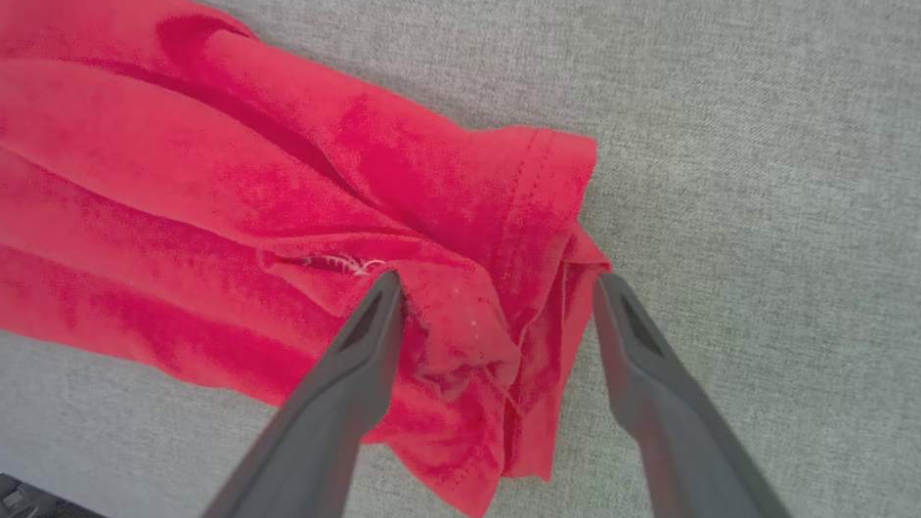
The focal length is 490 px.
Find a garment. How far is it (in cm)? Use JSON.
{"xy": [222, 273], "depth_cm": 15.5}
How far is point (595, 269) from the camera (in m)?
0.138
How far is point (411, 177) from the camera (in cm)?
13.4
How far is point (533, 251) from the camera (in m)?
0.127
